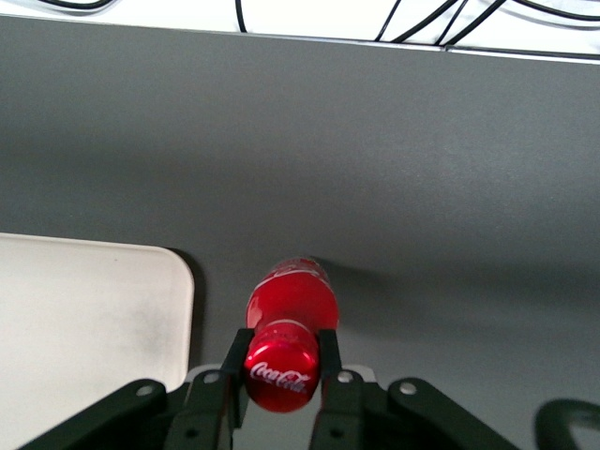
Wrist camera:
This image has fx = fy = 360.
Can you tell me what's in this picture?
A black gripper is around a shiny red Coca-Cola bottle on a grey surface, with a pale tray-like object to the left and black cables at the top.

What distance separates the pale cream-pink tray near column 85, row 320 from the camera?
0.306 m

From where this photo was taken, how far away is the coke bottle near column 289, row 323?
0.133 m

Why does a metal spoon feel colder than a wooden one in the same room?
Metal conducts heat away from your hand faster than wood does.

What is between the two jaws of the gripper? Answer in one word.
Bottle

